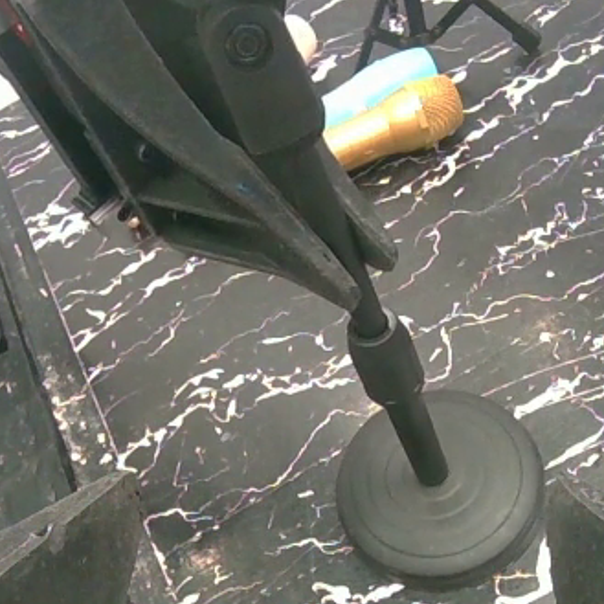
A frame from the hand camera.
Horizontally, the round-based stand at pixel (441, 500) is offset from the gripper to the right.
